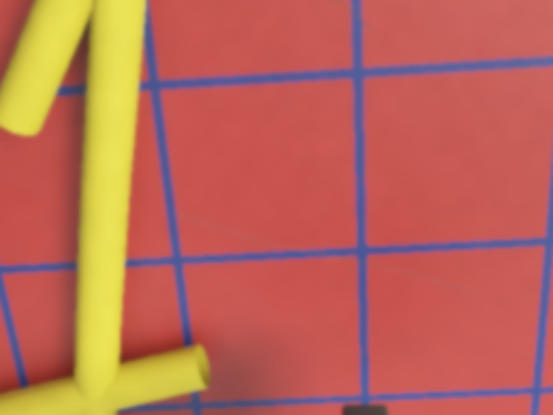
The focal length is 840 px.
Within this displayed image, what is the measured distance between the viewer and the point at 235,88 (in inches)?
4.04

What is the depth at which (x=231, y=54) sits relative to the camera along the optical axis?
0.101 meters

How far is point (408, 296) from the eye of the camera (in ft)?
0.381

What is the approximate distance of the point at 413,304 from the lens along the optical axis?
11.7cm

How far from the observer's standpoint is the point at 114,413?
0.121m

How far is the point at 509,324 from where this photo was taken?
11.8cm

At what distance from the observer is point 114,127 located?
0.099m

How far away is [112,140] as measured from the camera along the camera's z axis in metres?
0.099
